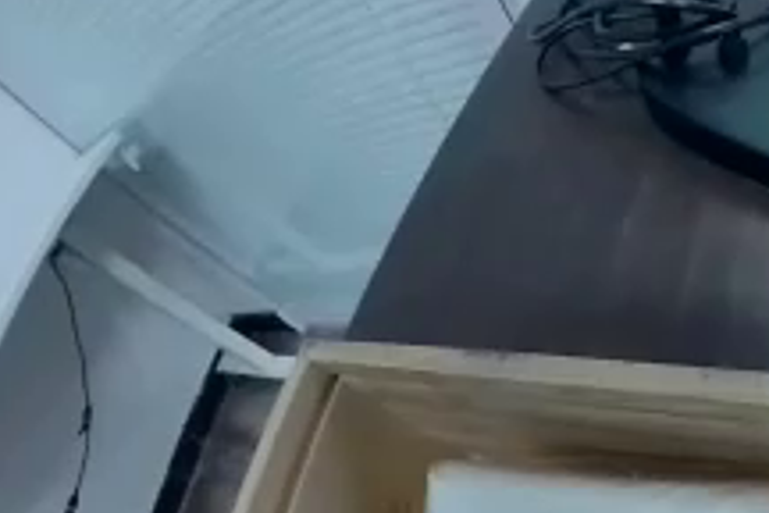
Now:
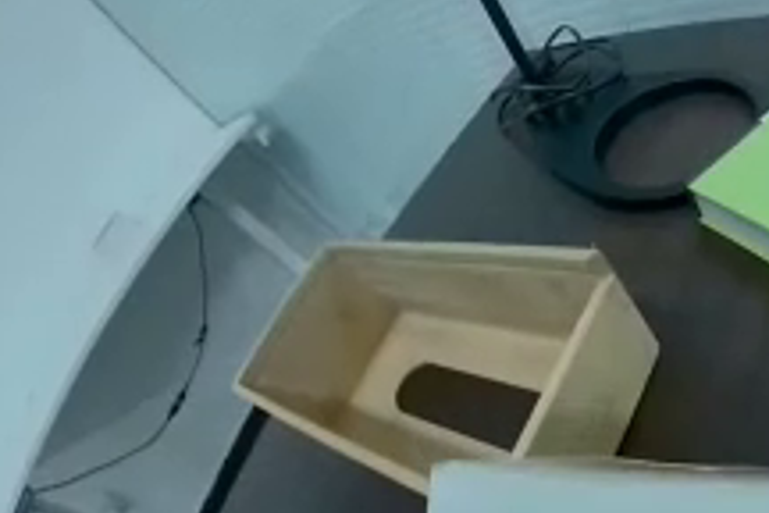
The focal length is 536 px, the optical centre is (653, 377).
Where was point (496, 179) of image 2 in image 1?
[587, 177]
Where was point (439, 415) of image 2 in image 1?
out of view
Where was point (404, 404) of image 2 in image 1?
out of view
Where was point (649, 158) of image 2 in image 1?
out of view
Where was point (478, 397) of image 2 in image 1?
out of view
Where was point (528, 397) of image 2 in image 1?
out of view
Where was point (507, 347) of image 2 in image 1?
out of view
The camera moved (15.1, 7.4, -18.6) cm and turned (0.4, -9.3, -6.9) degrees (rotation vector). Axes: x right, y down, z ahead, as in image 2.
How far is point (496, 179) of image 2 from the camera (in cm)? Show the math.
In image 1: (587, 177)
Lens distortion: too large to triangulate
Depth ≈ 42.6 cm
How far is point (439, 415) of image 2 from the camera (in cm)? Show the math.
In image 1: out of view, so can't triangulate
Depth ≈ 31.8 cm
